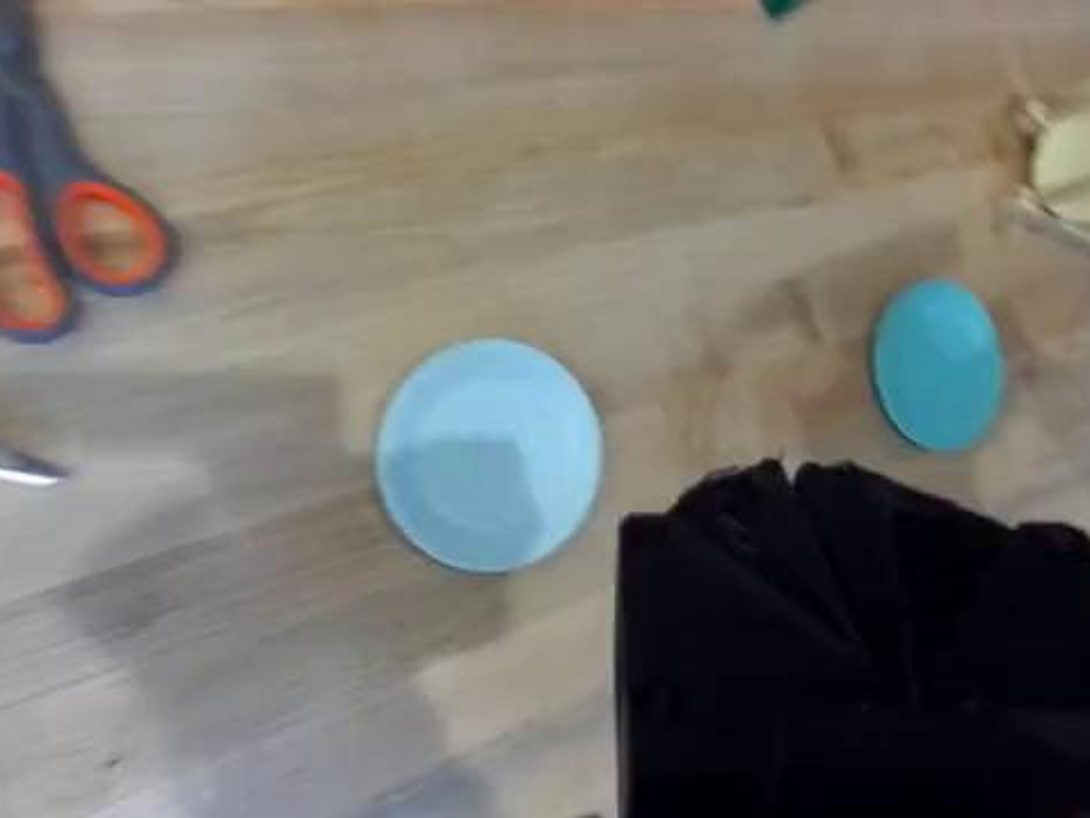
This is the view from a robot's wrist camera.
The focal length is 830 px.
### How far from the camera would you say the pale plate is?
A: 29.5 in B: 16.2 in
B

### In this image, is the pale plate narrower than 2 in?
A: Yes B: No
B

